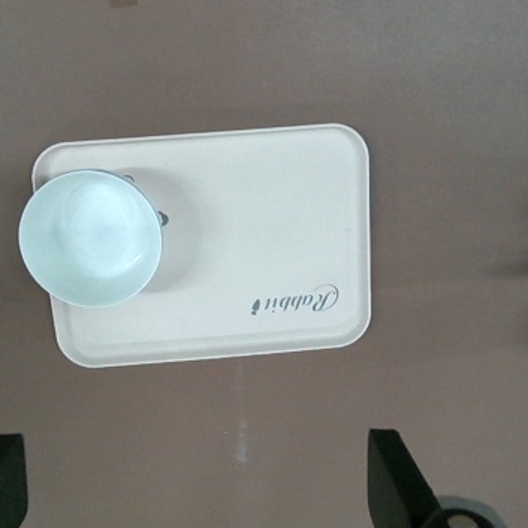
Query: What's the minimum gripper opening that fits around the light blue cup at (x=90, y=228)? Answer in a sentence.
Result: From the image, the width of the light blue cup at (x=90, y=228) is estimated at 118 millimeters.
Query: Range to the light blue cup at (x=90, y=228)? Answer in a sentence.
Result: From the lens, the light blue cup at (x=90, y=228) is about 523 millimeters away.
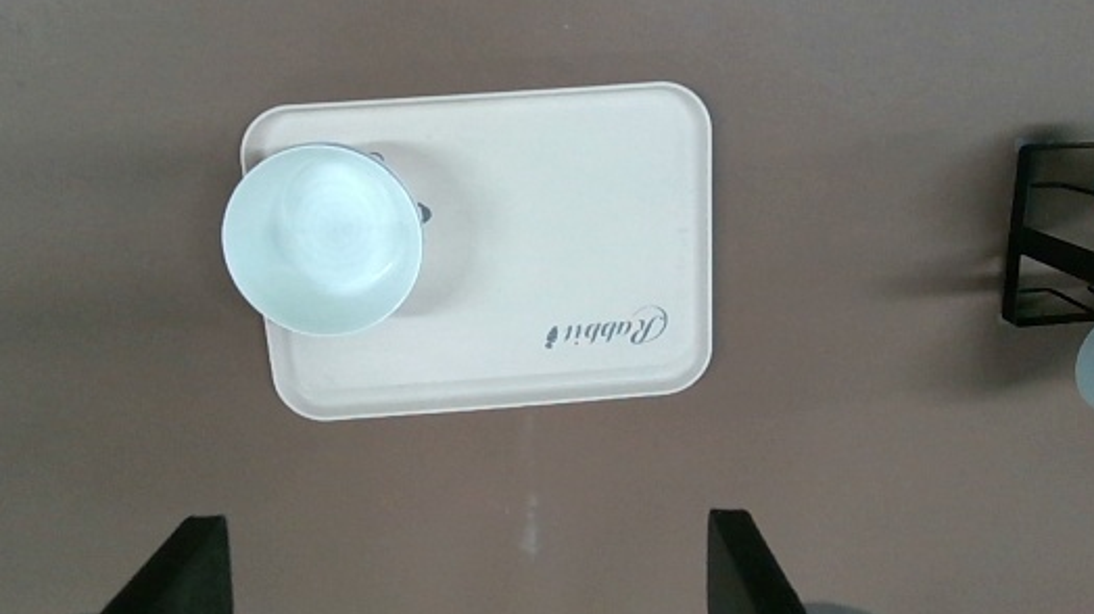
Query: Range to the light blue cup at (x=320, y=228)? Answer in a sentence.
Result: From the lens, the light blue cup at (x=320, y=228) is about 523 millimeters away.
